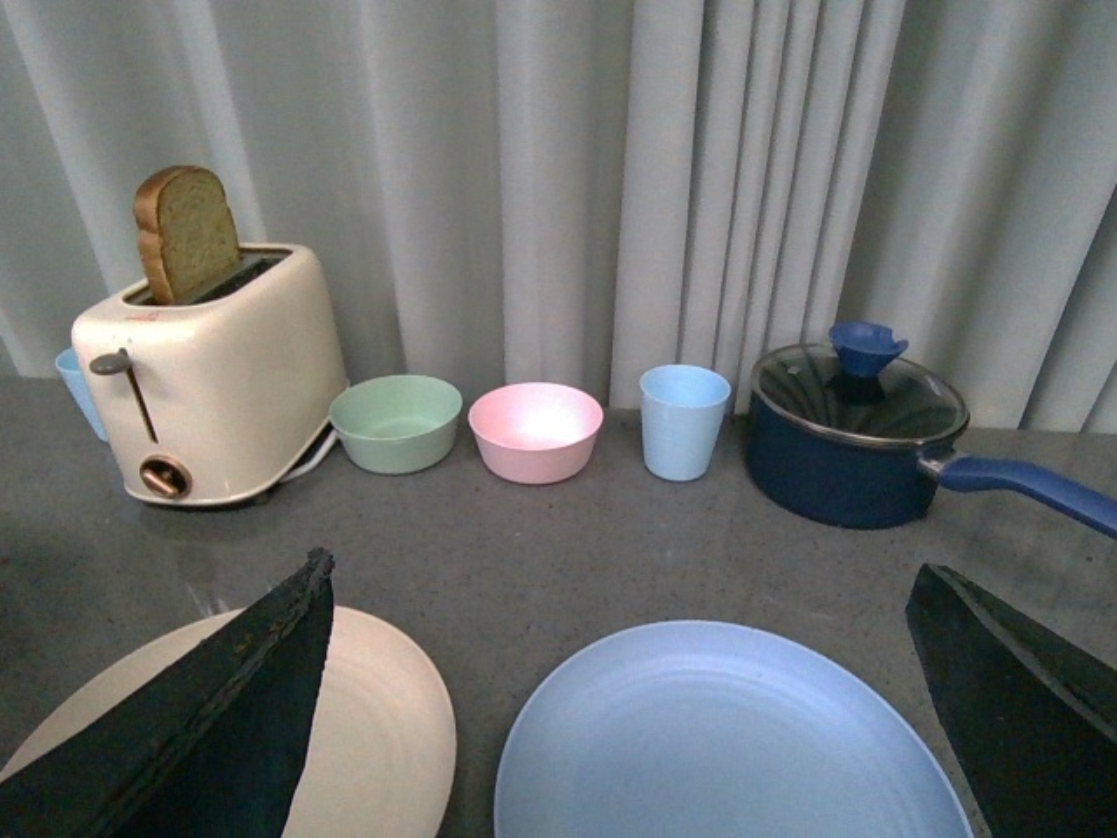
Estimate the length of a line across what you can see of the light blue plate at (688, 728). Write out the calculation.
Real size ≈ 20.9 cm
Edges: (512, 729), (911, 729)
Size in pixels = 911 - 512 = 399 px
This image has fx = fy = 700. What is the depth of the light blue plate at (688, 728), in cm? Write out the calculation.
Distance from the camera = focal length * real size / size in pixels = 700 * 20.9 / 399 = 36.7 cm
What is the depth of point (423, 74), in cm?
56.6
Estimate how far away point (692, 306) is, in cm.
63.4
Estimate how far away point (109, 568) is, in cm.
50.1
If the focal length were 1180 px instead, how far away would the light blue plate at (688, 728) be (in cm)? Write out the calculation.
Distance from the camera = focal length * real size / size in pixels = 1180 * 20.9 / 399 = 61.8 cm
